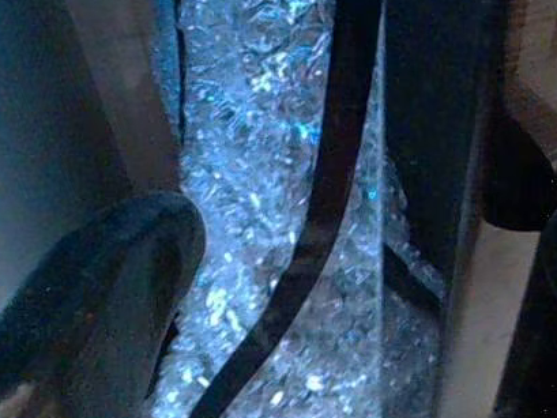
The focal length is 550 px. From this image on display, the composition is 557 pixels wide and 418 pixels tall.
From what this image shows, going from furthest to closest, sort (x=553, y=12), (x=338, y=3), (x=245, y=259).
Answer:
(x=245, y=259) > (x=338, y=3) > (x=553, y=12)

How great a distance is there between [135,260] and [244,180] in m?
0.056

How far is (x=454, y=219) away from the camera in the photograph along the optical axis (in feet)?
0.317

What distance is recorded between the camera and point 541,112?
0.080 metres

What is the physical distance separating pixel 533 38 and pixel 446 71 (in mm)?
14

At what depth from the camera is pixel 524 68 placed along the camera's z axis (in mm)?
76

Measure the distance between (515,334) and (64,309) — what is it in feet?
0.272

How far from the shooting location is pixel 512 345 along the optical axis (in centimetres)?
10.8

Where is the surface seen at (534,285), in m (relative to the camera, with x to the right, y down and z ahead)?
(0.048, 0.014, 0.100)

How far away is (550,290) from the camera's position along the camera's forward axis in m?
0.099

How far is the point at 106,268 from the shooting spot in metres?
0.070

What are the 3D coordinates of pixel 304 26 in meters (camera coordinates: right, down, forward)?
(0.005, -0.034, 0.100)

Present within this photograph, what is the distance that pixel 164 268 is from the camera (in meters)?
0.084

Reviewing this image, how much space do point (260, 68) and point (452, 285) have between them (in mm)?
56

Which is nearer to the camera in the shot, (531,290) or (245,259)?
(531,290)

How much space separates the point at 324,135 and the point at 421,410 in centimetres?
7.5

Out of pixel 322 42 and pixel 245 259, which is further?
pixel 245 259

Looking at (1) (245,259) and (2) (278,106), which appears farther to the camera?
(1) (245,259)

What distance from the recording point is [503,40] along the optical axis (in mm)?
73

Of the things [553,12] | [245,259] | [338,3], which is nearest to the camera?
[553,12]

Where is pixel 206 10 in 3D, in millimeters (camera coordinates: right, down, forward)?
(-14, -39, 108)

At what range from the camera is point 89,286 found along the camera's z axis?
6.8 cm
